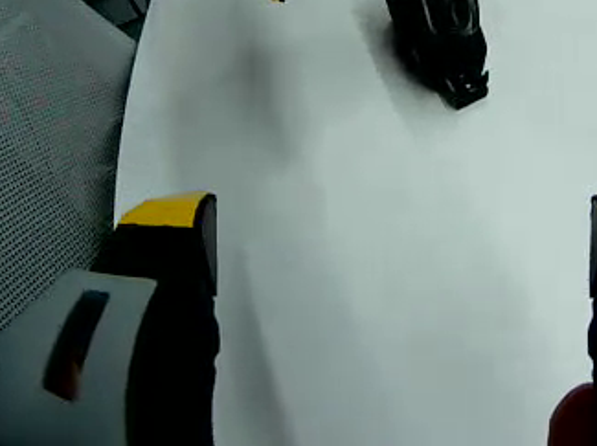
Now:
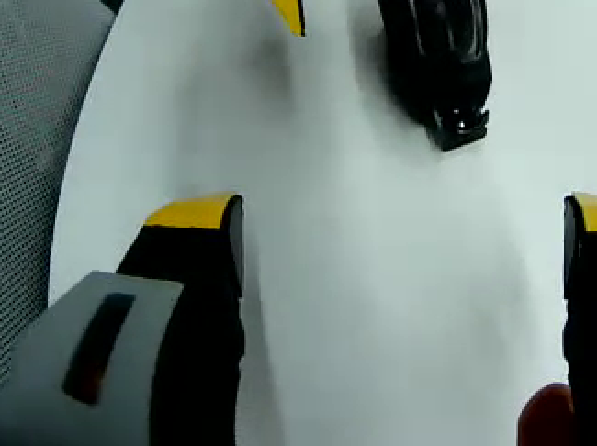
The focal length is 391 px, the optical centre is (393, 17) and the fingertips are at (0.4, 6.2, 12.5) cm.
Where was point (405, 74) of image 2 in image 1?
[418, 52]
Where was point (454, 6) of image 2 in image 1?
out of view
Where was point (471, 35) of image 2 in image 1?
[467, 15]
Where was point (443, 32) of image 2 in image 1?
[448, 13]
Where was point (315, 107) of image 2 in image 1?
[336, 94]
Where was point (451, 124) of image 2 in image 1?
[460, 86]
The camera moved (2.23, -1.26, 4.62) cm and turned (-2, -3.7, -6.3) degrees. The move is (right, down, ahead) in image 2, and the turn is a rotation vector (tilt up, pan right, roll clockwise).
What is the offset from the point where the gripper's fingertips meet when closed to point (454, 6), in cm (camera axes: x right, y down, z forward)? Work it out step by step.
Same point in image 1: out of view, so can't triangulate
Estimated depth: about 16.7 cm
Right of the camera = (x - centre x) * depth / focal length = (454 - 393) * 16.7 / 391 = 2.6 cm
Down from the camera = (y - centre y) * depth / focal length = (6 - 17) * 16.7 / 391 = -0.5 cm
Offset = (right, down, depth) - fingertips = (2.6, -0.5, 16.7) - (0.4, 6.2, 12.5) = (2.2, -6.7, 4.2) cm
Would closing now pinch that exact spot? no
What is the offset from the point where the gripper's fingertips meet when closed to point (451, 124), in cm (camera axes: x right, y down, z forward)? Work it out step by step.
Same point in image 1: (460, 86)
Lens distortion: small
Without the rotation = (460, 86) rotated by (2, 3.7, 6.3) degrees = (478, 81)
Parallax in y = 81 - 124 = -43 px
Pixels from centre = 81 - 17 = 64 px
Depth = (focal length * move down - pixels from centre * move ahead) / parallax = (391 * (-1.26) - 64 * 4.62) / (-43) = (-492.66 - 295.68) / (-43) = -788.34 / (-43) = 18.3 cm
Right of the camera: about 2.8 cm
Down from the camera: about 5.2 cm
Offset = (right, down, depth) - fingertips = (2.8, 5.2, 18.3) - (0.4, 6.2, 12.5) = (2.4, -1.0, 5.8) cm
Would closing now pinch that exact spot? no
